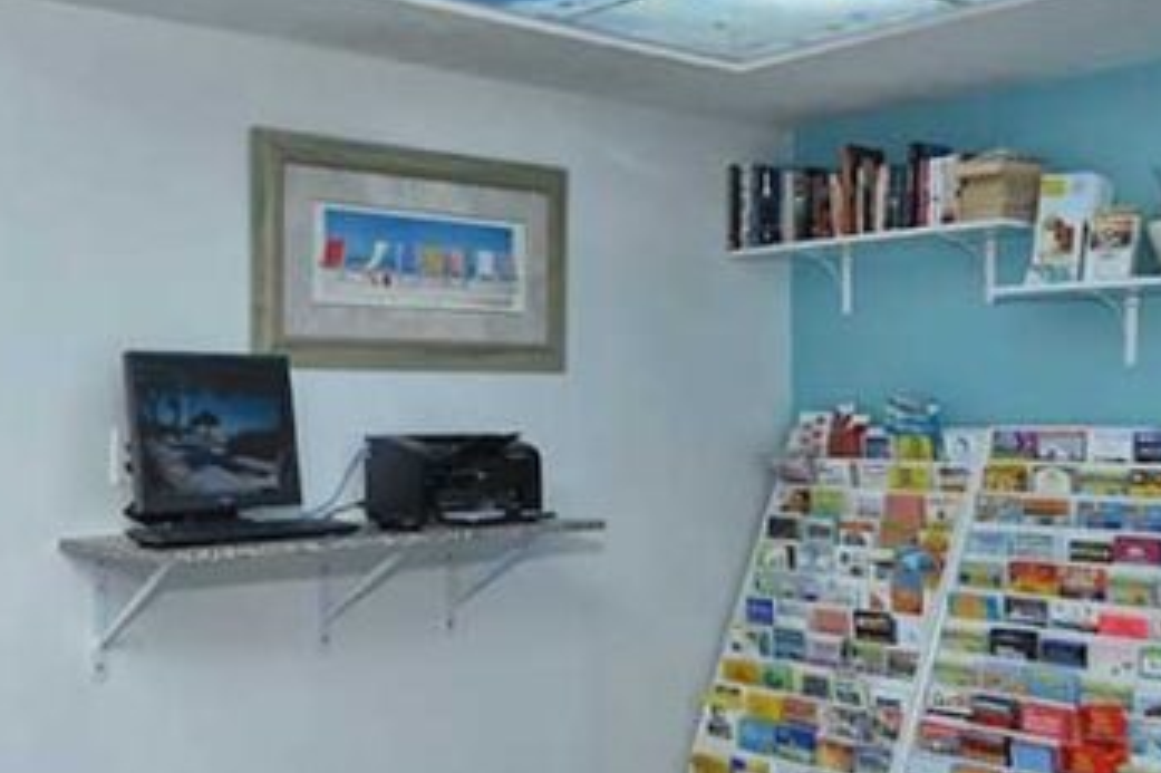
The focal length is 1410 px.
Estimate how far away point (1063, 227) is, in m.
3.533
